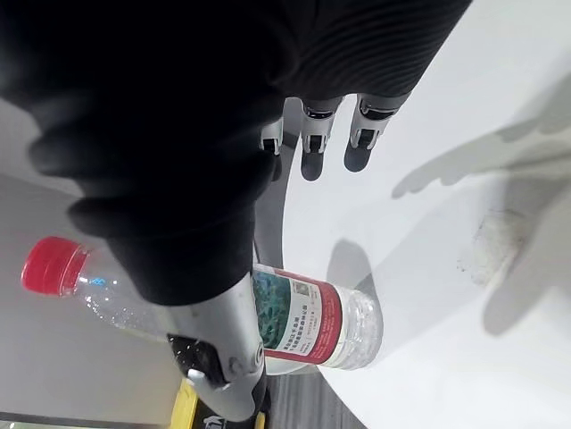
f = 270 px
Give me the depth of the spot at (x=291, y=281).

I'd estimate 18cm.

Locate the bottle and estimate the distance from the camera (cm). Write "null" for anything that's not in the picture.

(x=308, y=319), 18cm

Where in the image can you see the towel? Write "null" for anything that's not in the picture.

null

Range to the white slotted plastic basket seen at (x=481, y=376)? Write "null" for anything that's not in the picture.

null

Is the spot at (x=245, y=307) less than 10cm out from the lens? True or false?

True

